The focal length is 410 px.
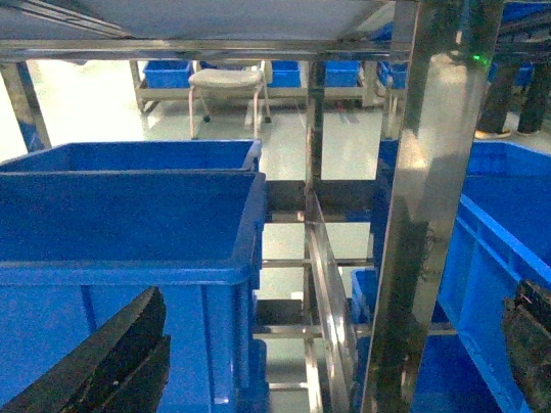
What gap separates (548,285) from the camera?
32.3 centimetres

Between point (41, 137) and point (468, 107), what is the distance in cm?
102.9

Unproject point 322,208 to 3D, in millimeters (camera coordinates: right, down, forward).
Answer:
(119, 5, 1048)

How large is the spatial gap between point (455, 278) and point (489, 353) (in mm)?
104

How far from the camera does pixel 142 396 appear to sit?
90mm

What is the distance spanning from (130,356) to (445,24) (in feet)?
0.562

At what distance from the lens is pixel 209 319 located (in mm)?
370

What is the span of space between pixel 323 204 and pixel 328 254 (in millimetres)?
316

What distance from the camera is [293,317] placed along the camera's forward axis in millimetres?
1271

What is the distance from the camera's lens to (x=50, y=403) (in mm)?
66

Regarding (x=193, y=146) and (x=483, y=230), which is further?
(x=193, y=146)

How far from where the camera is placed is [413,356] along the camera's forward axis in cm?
27.5

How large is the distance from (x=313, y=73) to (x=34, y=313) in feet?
2.377

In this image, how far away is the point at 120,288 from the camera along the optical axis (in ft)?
1.151

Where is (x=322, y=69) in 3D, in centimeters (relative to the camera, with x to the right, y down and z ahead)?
(10.1, -29.9, 89.3)

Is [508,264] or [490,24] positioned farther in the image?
[508,264]

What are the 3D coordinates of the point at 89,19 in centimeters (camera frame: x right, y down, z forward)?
(-13.3, -13.4, 30.3)

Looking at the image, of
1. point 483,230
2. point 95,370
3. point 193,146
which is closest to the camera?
point 95,370

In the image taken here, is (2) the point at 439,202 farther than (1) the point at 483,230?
No

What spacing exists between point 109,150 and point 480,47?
96.2cm

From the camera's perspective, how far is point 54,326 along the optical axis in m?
0.370

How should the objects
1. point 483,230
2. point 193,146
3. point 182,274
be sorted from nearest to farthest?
point 182,274 < point 483,230 < point 193,146

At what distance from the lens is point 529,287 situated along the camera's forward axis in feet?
0.299
